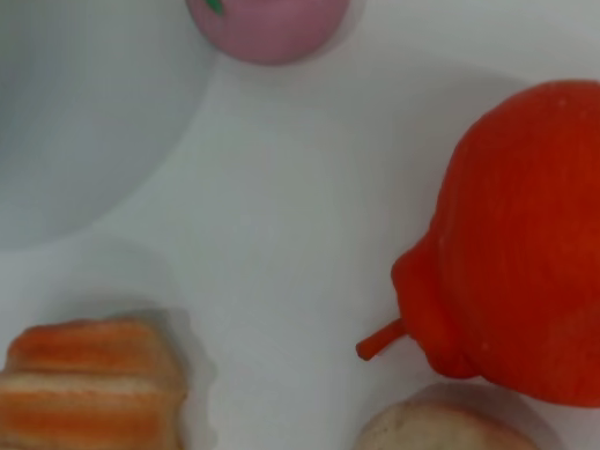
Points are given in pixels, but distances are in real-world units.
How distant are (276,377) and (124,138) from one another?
4.06 inches

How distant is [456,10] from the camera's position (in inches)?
9.11

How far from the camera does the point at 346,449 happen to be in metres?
0.209

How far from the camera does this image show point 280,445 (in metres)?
0.214

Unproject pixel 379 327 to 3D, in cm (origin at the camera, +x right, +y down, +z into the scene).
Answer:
(2.4, 3.1, 21.3)

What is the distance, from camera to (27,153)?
265 millimetres

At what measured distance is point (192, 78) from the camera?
0.254m

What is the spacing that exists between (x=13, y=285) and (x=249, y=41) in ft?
0.394

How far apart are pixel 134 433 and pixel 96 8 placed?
16.6 cm

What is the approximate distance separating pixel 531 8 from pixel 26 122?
186mm

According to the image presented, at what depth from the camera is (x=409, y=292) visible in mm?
187

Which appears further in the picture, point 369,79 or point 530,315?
point 369,79

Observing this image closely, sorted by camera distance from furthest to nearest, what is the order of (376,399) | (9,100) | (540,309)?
(9,100), (376,399), (540,309)

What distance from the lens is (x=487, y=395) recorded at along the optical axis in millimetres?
202

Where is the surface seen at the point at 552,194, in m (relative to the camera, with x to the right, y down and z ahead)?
(0.054, -0.006, 0.149)

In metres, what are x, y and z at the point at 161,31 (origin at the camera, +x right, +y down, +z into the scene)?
(-0.052, -0.072, 0.263)

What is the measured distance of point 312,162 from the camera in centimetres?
23.2

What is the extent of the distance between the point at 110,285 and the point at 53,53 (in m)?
0.097

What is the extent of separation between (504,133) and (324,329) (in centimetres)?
8.9

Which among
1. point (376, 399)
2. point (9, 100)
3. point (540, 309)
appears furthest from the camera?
point (9, 100)

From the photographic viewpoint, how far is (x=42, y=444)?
0.188 meters

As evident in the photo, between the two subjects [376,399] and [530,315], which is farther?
[376,399]
